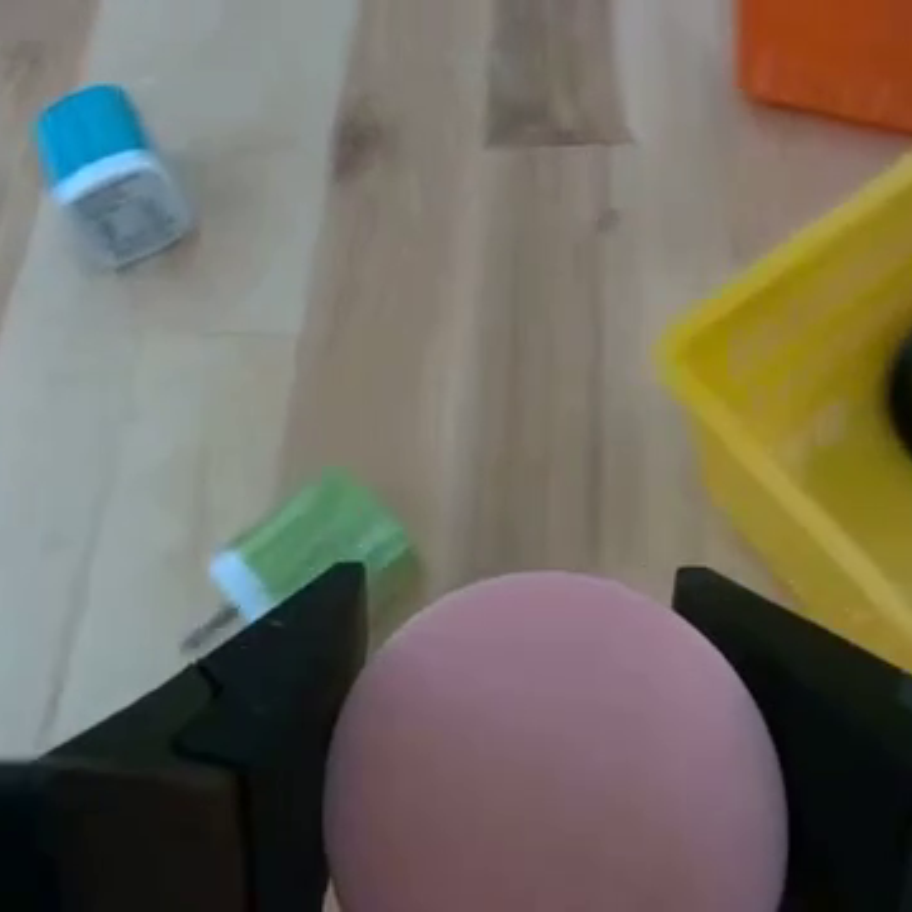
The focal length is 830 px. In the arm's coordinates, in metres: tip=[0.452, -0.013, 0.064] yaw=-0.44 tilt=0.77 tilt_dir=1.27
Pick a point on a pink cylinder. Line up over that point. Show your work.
Pink cylinder: at (556, 735)
Spot straight below the gripper: (525, 603)
Error right in the picture ≈ 0.002 m
Error up in the picture ≈ -0.019 m
Picture right, in the arm's axes = (cos(yaw), sin(yaw)) = (cos(-0.44), sin(-0.44)) = (0.905, -0.426)
Picture up, in the arm's axes = (-sin(yaw), cos(yaw)) = (0.426, 0.905)
Move = error right × picture right + error up × picture up = 0.002 × (0.905, -0.426) + (-0.019) × (0.426, 0.905) = (-0.006, -0.018) m
New position = tip + move = (0.452, -0.013) + (-0.006, -0.018) = (0.446, -0.031) m
Distance to move = √((-0.006)² + (-0.018)²) = 0.019 m
Lined up to begin with (within 0.02 m)? 0.019 < 0.02, so yes
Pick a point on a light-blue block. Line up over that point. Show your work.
Light-blue block: at (107, 176)
Spot straight below the gripper: (525, 603)
Error right in the picture ≈ -0.103 m
Error up in the picture ≈ 0.120 m
Picture right, in the arm's axes = (cos(yaw), sin(yaw)) = (cos(-0.44), sin(-0.44)) = (0.905, -0.426)
Picture up, in the arm's axes = (-sin(yaw), cos(yaw)) = (0.426, 0.905)
Move = error right × picture right + error up × picture up = -0.103 × (0.905, -0.426) + 0.120 × (0.426, 0.905) = (-0.042, 0.152) m
New position = tip + move = (0.452, -0.013) + (-0.042, 0.152) = (0.410, 0.139) m
Distance to move = √((-0.042)² + 0.152²) = 0.158 m
Lined up to begin with (within 0.02 m)? 0.158 ≥ 0.02, so no
